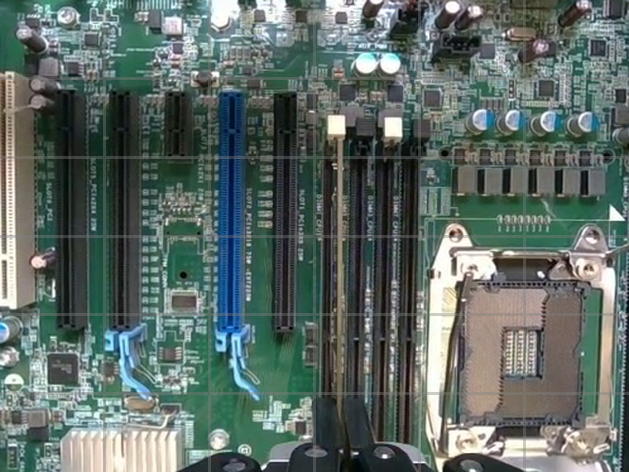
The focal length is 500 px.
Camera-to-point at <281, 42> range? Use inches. 7.6 inches
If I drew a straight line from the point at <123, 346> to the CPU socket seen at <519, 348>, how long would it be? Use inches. 6.1 inches
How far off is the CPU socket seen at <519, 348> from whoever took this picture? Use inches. 8.0 inches
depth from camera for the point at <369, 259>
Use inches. 7.8 inches
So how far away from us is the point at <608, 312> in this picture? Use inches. 8.1 inches
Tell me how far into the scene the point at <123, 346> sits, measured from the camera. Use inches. 7.2 inches
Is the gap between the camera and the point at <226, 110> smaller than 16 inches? yes
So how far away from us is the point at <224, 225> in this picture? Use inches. 7.4 inches
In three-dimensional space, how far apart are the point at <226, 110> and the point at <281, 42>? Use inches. 1.4 inches
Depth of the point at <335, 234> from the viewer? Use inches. 7.8 inches
